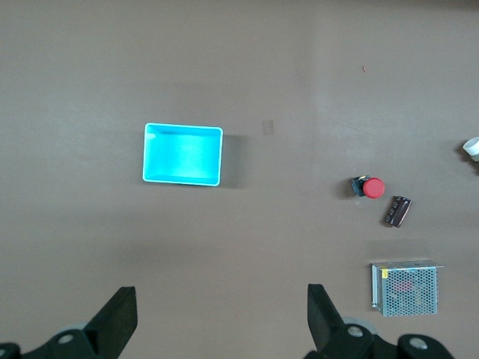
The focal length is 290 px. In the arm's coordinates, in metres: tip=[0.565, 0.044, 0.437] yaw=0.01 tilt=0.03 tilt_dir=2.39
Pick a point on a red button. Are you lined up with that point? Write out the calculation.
Red button: at (373, 187)
Spot straight below the gripper: (242, 198)
Offset right in the picture: about 0.241 m
Offset up in the picture: about 0.026 m
Picture right, in the arm's axes = (cos(yaw), sin(yaw)) = (cos(0.01), sin(0.01)) = (1.000, 0.010)
Picture up, in the arm's axes = (-sin(yaw), cos(yaw)) = (-0.010, 1.000)
Move = offset right * picture right + offset up * picture up = 0.241 * (1.000, 0.010) + 0.026 * (-0.010, 1.000) = (0.241, 0.028) m
New position = tip + move = (0.565, 0.044) + (0.241, 0.028) = (0.806, 0.072) m
Length of the move = sqrt(0.241^2 + 0.028^2) = 0.243 m
Lined up (within 0.02 m)? 0.243 >= 0.02, so no
